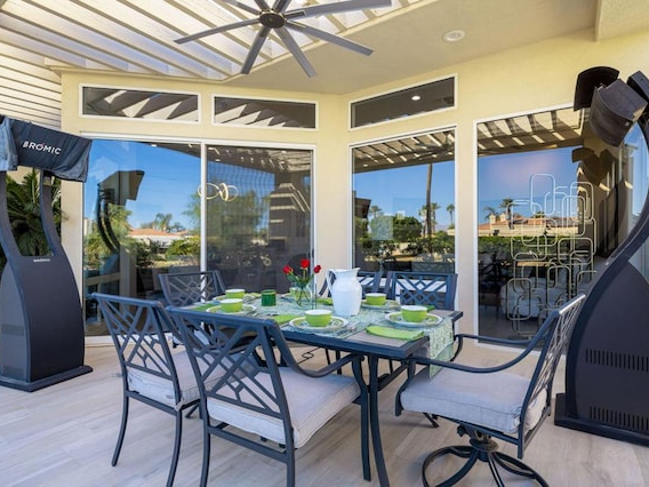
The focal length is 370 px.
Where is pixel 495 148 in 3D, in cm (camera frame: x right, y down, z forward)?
(185, -103, 394)

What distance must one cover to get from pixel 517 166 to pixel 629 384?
233 cm

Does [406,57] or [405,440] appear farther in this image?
[406,57]

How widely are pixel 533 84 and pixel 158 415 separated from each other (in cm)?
446

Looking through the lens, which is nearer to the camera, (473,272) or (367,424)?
(367,424)

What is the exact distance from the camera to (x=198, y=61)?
4050 mm

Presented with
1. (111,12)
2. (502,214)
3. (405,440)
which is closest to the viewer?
(405,440)

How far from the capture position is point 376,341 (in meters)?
1.76

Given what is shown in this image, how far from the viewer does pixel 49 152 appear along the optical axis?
10.6 feet

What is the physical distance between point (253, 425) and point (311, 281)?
1214 millimetres

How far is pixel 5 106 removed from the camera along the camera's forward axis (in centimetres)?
569

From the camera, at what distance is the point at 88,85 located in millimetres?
4383

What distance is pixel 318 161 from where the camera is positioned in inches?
194

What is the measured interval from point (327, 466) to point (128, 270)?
3.58 m

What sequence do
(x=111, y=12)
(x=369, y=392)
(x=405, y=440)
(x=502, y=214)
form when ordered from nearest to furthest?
(x=369, y=392), (x=405, y=440), (x=111, y=12), (x=502, y=214)

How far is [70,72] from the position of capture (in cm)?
432

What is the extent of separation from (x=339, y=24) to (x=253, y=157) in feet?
6.55

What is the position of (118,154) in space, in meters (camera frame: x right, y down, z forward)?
(-2.46, -1.06, 4.49)

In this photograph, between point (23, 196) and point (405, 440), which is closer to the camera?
point (405, 440)

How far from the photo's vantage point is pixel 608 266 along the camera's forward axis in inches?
88.4

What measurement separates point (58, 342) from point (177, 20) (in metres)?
3.04

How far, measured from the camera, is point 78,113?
435cm

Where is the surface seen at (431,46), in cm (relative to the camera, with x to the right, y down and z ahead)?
(108, -199, 370)
